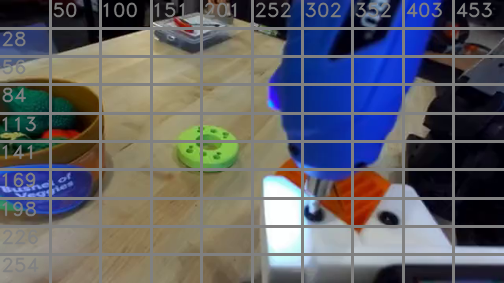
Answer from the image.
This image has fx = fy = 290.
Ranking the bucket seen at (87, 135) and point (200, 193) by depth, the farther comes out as point (200, 193).
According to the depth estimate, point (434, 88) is 0.806 m from the camera.
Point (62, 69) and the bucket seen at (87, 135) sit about 0.361 m from each other.
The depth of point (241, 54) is 0.761 m.
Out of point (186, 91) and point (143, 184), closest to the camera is point (143, 184).
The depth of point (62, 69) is 0.541 m.
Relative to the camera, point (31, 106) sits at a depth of 0.295 m.
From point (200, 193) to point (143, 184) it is 0.072 m.
